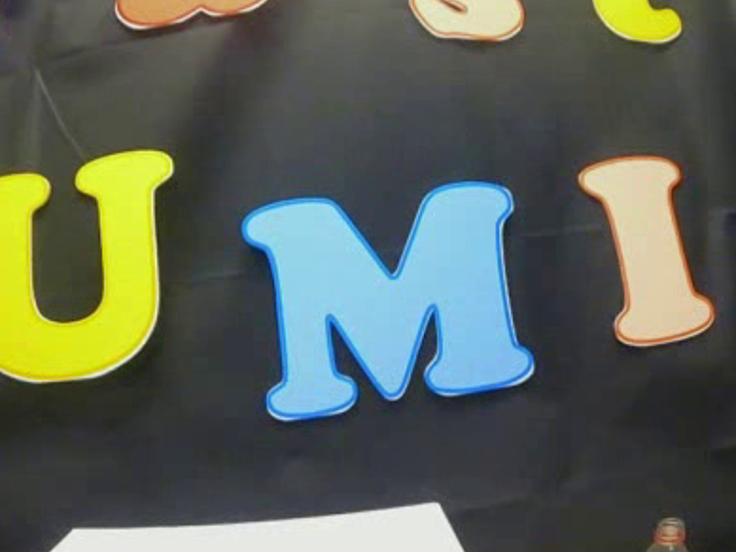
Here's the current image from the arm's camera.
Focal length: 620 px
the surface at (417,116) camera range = 760 mm
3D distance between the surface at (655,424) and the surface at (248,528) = 564 mm
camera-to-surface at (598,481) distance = 734 mm
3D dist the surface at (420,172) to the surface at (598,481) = 522 mm
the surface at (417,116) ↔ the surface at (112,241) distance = 423 mm
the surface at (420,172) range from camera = 754 mm
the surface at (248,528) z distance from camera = 545 mm
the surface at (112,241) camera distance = 687 mm
